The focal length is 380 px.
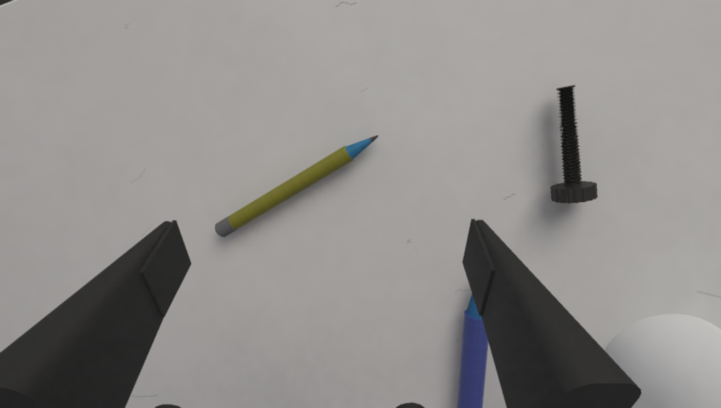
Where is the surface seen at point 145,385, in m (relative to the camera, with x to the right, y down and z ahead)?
(-0.139, 0.117, 0.247)

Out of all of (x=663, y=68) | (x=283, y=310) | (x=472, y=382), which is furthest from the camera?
(x=283, y=310)

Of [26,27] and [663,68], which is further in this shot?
[26,27]

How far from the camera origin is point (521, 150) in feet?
0.621

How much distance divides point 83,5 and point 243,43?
0.297ft

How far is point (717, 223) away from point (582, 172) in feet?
0.223

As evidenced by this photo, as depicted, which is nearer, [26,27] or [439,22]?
[439,22]

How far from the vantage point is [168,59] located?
20.3 centimetres

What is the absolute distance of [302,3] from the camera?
189 millimetres

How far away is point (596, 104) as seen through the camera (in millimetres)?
181

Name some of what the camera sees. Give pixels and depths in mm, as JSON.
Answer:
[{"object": "bolt", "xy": [570, 155], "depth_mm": 176}, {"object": "pen", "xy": [292, 187], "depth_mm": 199}, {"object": "marker", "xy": [473, 359], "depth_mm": 200}]

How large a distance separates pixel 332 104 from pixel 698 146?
0.175 metres

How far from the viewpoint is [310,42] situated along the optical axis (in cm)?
19.2

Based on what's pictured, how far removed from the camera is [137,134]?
0.702 ft

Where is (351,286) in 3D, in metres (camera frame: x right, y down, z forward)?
(-0.005, 0.046, 0.215)

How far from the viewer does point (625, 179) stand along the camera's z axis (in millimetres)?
186

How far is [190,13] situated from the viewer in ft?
0.646

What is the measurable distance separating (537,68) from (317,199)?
127 millimetres
